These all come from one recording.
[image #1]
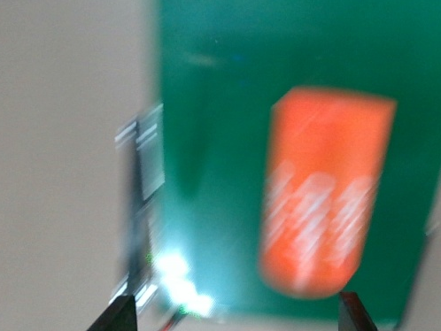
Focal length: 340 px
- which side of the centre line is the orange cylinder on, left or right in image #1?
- right
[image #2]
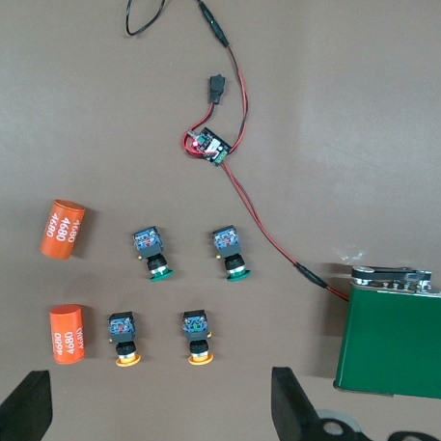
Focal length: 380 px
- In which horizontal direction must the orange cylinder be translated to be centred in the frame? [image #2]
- right
